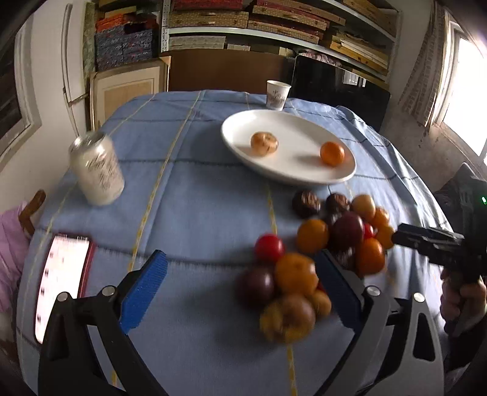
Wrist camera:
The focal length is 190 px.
Question: Which of the tan speckled fruit near (264,144) or the paper cup could the wrist camera touch with a longer straight move?
Answer: The paper cup.

Question: If the camera swivels sideways, in which direction, left or right, does the orange near (332,153) get centred before it is lost?
Answer: Right.

